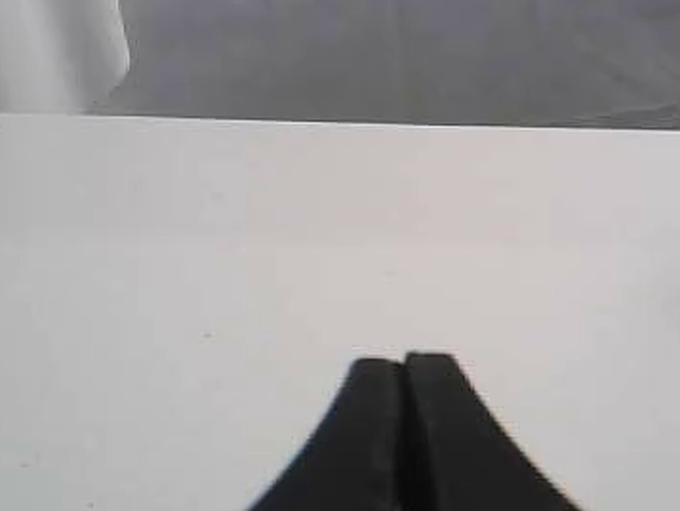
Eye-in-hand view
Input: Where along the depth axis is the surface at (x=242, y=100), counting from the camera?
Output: approximately 97.2 cm
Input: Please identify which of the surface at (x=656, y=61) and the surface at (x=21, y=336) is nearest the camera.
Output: the surface at (x=21, y=336)
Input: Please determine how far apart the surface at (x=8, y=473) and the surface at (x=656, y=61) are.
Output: approximately 75.9 cm
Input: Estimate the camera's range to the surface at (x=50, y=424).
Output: approximately 42.8 cm
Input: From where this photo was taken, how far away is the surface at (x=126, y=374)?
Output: approximately 45.2 cm
